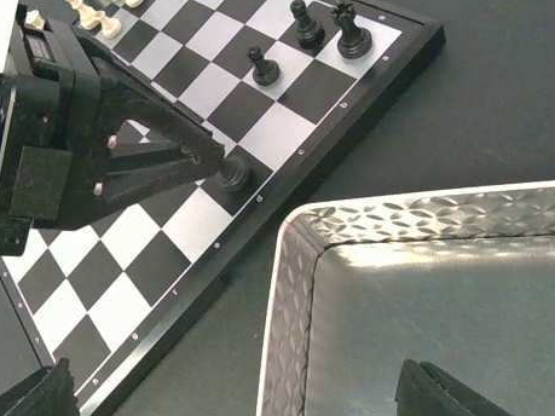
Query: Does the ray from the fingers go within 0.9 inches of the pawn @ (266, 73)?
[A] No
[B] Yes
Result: [A]
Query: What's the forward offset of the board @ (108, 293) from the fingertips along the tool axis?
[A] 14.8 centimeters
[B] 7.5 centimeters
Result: [A]
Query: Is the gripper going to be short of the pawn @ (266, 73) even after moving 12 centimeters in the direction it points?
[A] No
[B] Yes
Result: [B]
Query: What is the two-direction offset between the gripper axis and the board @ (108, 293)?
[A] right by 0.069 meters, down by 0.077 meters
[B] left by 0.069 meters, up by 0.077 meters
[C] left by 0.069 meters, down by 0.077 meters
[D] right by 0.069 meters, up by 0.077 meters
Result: [C]
